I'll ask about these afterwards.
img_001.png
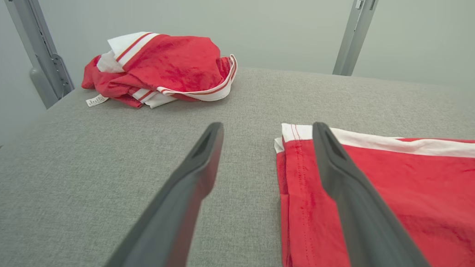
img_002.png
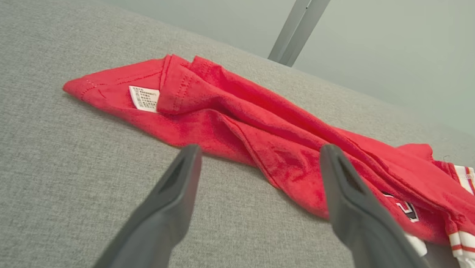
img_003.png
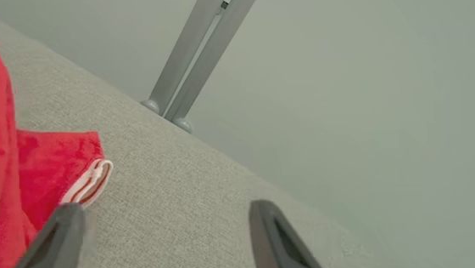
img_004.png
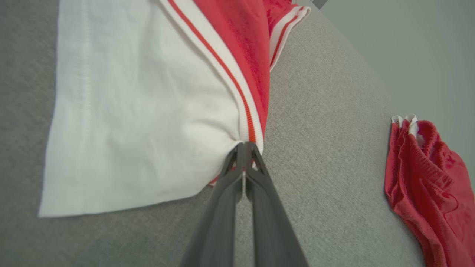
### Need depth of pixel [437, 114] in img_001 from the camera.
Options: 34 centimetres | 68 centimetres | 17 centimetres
34 centimetres

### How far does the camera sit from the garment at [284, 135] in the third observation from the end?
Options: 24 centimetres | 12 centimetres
24 centimetres

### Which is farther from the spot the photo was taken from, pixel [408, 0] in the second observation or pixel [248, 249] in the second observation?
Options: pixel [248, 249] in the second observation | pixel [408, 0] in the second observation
pixel [408, 0] in the second observation

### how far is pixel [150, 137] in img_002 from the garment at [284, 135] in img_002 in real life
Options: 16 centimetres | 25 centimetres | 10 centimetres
10 centimetres

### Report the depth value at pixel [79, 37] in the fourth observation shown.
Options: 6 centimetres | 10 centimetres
10 centimetres

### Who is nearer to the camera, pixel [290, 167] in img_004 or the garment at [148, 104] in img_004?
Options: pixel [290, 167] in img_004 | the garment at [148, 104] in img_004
the garment at [148, 104] in img_004

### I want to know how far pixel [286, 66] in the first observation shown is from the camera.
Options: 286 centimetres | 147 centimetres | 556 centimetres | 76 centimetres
76 centimetres

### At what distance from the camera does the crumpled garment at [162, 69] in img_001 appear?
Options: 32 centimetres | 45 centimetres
32 centimetres

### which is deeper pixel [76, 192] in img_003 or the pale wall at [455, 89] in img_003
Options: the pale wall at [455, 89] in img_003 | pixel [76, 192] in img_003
the pale wall at [455, 89] in img_003

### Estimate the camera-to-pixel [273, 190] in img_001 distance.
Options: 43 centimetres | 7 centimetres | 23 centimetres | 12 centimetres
23 centimetres

